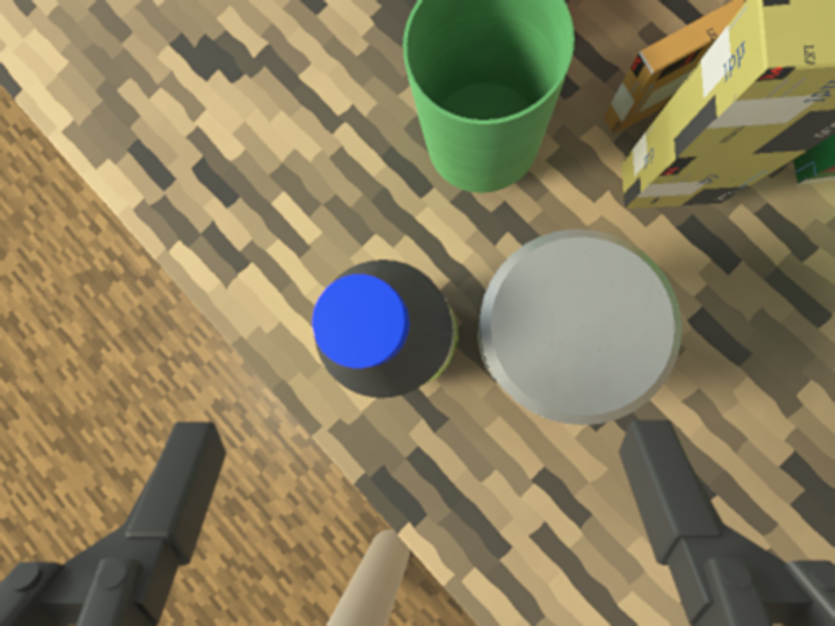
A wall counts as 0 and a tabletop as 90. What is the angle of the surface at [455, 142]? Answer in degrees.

approximately 1°

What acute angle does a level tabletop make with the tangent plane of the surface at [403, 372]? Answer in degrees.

approximately 62°

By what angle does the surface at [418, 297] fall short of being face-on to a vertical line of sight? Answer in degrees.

approximately 62°

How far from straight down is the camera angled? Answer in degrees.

approximately 8°

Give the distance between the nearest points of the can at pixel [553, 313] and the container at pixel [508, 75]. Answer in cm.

approximately 5.1 centimeters

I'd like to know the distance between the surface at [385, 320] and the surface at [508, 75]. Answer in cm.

approximately 20.2 centimeters

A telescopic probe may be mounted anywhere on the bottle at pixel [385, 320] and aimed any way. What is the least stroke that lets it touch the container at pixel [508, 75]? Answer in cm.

approximately 6.4 centimeters

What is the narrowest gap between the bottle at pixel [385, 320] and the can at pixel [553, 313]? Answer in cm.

approximately 1.1 centimeters

